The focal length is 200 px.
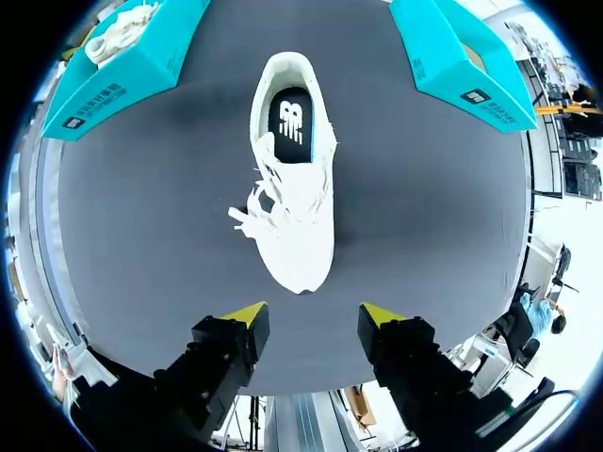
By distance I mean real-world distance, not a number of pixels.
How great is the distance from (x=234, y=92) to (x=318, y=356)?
1.591 ft

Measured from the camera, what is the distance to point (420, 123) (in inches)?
10.98

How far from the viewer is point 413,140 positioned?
28.3 cm

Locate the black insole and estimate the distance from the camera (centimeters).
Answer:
(290,117), 21.3 centimeters

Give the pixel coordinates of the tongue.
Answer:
(300, 173)

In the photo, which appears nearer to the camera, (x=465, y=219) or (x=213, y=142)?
(x=213, y=142)

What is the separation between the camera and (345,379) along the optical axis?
36.6cm

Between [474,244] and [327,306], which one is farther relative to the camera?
[474,244]

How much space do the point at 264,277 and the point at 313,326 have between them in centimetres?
12.5

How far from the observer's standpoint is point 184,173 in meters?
0.237

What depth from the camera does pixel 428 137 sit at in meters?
0.286

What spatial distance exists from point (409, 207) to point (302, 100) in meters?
0.234

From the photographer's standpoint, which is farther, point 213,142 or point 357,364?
point 357,364

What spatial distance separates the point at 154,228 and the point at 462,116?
635mm

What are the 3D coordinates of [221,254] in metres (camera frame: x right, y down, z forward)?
(-0.138, 0.034, 0.270)

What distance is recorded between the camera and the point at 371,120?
0.872 ft

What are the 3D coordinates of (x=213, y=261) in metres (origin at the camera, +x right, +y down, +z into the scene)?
(-0.153, 0.044, 0.270)

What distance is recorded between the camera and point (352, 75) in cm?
24.5

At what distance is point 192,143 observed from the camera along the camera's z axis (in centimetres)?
23.1
